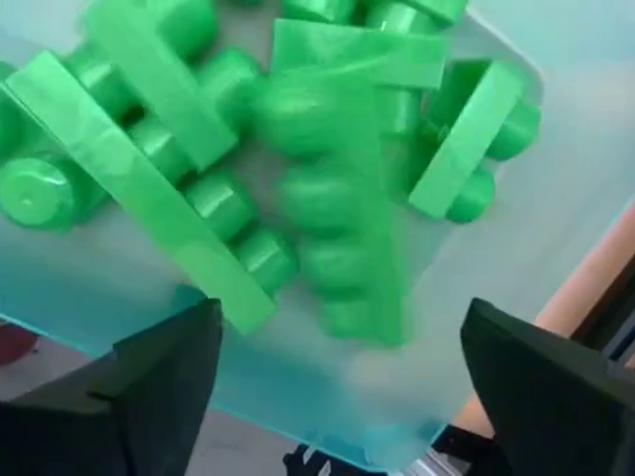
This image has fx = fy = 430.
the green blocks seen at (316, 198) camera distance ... 14 centimeters
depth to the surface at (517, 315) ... 24 centimeters
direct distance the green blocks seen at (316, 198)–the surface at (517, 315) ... 16 centimeters
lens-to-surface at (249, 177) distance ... 19 centimeters
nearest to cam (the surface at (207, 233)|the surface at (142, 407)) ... The surface at (142, 407)
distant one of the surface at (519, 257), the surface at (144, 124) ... The surface at (519, 257)
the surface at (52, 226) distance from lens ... 15 centimeters
